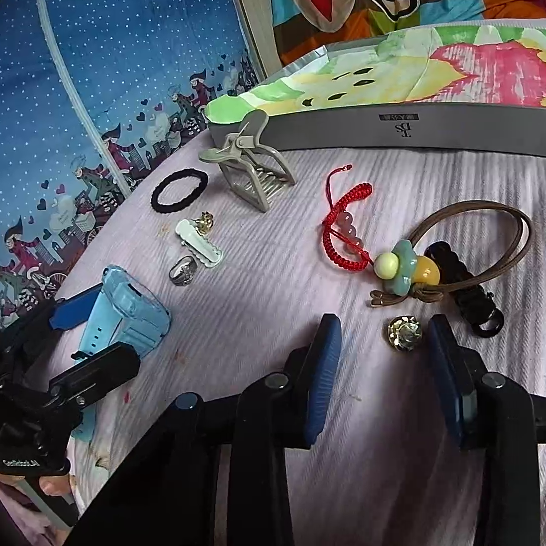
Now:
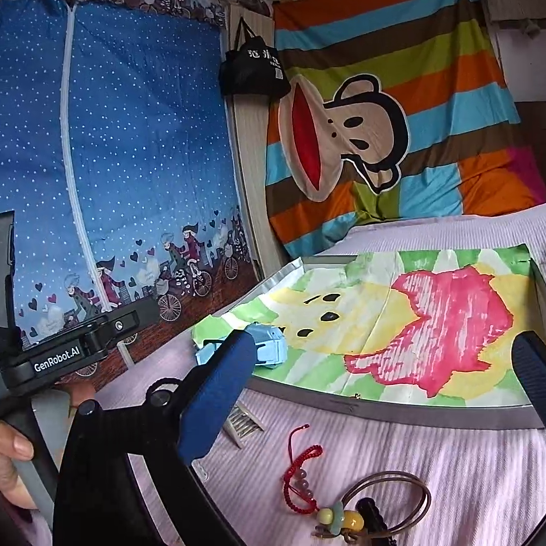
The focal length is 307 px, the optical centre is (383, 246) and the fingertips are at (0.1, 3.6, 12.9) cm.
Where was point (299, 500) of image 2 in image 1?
[346, 250]
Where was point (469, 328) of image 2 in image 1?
[523, 84]
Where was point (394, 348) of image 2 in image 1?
[444, 93]
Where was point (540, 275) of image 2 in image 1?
out of view
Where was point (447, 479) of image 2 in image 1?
[542, 203]
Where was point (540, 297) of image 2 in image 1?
out of view
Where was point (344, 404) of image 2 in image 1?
[399, 117]
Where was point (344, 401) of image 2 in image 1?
[398, 112]
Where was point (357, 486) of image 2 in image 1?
[425, 224]
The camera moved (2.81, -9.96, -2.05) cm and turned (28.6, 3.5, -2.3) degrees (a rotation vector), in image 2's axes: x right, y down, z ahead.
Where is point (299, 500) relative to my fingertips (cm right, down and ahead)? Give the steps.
Same point in image 1: (346, 250)
Lens distortion: too large to triangulate
Depth by eye ≈ 14.5 cm
Right of the camera ≈ -5.6 cm
Down from the camera ≈ 16.9 cm
Offset = (right, down, depth) - fingertips = (-5.6, 16.9, 14.5) - (0.1, 3.6, 12.9) = (-5.7, 13.3, 1.6) cm
Between the fingers? no
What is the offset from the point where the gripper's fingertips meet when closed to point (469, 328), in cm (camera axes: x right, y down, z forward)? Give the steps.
Same point in image 1: (523, 84)
Lens distortion: too large to triangulate
Depth by eye ≈ 30.5 cm
Right of the camera ≈ 9.0 cm
Down from the camera ≈ 8.7 cm
Offset = (right, down, depth) - fingertips = (9.0, 8.7, 30.5) - (0.1, 3.6, 12.9) = (8.9, 5.1, 17.6) cm
Between the fingers? no
